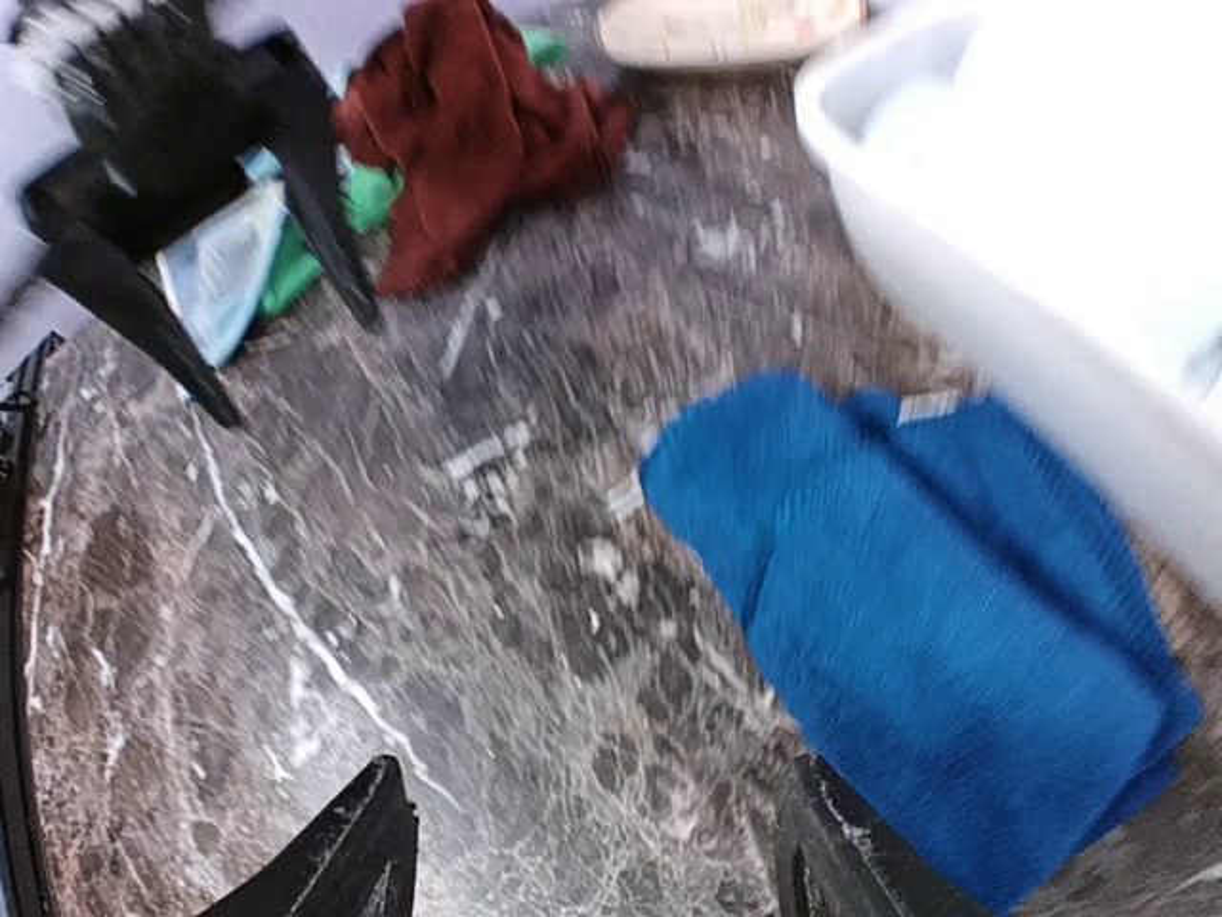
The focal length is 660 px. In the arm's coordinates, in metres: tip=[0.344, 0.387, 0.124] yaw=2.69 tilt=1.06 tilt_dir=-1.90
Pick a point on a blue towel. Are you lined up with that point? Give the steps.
Blue towel: pixel (930, 583)
Where the gripper would land if lowered straight down: (669, 819)
Gap right in the picture ≈ 0.072 m
Gap up in the picture ≈ 0.044 m
Picture right, in the arm's axes = (cos(yaw), sin(yaw)) = (cos(2.69), sin(2.69)) = (-0.900, 0.436)
Picture up, in the arm's axes = (-sin(yaw), cos(yaw)) = (-0.436, -0.900)
Move = gap right × picture right + gap up × picture up = 0.072 × (-0.900, 0.436) + 0.044 × (-0.436, -0.900) = (-0.084, -0.008) m
New position = tip + move = (0.344, 0.387) + (-0.084, -0.008) = (0.260, 0.379) m
Distance to move = √((-0.084)² + (-0.008)²) = 0.084 m
Lined up (within 0.02 m)? 0.084 ≥ 0.02, so no
